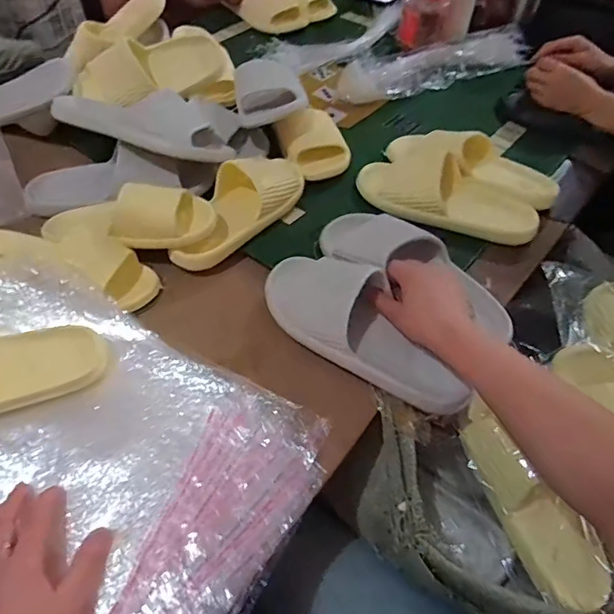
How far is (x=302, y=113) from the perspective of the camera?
0.80m

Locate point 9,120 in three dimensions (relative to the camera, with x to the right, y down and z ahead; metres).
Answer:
(-0.526, -0.328, 0.857)

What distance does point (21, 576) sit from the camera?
0.38 metres

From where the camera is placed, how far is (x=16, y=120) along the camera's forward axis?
0.85 metres

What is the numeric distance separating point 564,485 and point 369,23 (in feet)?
3.63

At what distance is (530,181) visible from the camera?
0.76m

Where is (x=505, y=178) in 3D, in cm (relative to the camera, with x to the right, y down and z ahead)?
(29.6, -19.1, 76.3)

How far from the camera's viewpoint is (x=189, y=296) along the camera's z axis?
0.74 m

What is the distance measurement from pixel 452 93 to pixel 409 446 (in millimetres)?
772

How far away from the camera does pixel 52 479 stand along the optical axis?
455 millimetres

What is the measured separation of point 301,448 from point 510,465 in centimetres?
24.4

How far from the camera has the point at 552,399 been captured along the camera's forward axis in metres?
0.44

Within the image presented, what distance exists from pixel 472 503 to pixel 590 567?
0.409 feet

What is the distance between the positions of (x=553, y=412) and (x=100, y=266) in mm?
519

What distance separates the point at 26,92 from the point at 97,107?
8.72 inches

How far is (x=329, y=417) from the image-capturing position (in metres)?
0.56

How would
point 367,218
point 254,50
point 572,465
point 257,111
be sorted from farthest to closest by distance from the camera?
1. point 254,50
2. point 257,111
3. point 367,218
4. point 572,465

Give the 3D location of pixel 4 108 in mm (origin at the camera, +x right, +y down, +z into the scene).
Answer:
(-529, -346, 847)

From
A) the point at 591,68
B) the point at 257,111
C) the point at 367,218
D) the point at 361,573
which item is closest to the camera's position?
the point at 361,573

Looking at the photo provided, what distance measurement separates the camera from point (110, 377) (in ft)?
1.71

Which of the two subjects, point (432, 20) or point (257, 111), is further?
point (432, 20)

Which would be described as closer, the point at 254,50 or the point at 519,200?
the point at 519,200
